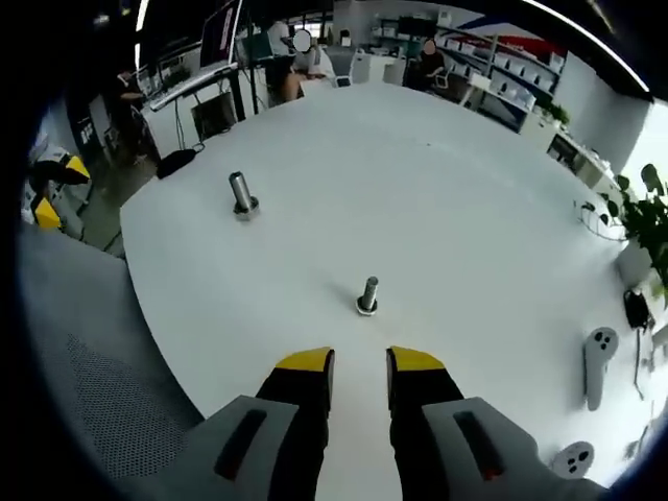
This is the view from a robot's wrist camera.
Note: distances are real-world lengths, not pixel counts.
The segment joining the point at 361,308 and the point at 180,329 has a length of 20.0 cm.
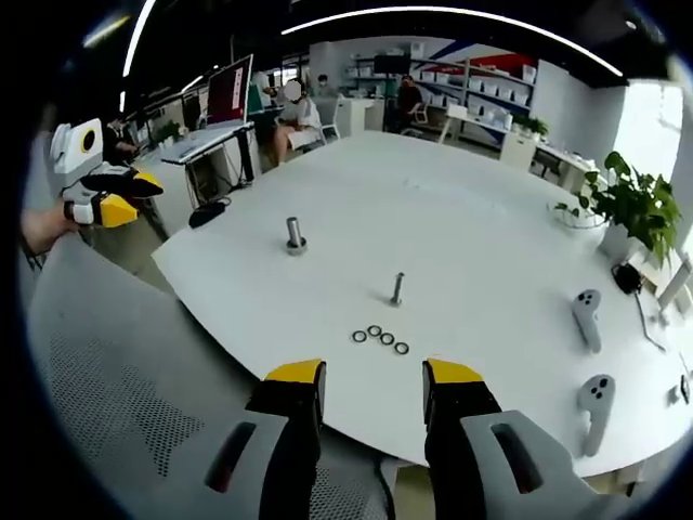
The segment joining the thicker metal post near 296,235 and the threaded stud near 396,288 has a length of 19.1 cm.
